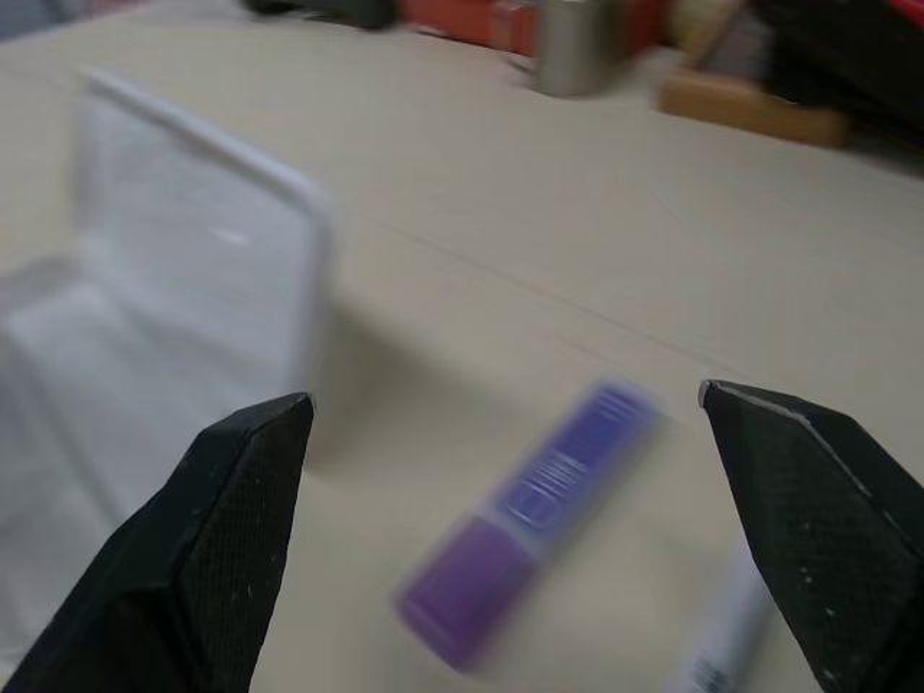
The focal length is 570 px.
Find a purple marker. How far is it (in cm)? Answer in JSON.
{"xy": [464, 592], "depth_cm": 15.8}
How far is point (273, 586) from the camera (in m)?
0.079
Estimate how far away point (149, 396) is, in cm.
22.7
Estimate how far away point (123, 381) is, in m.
0.234
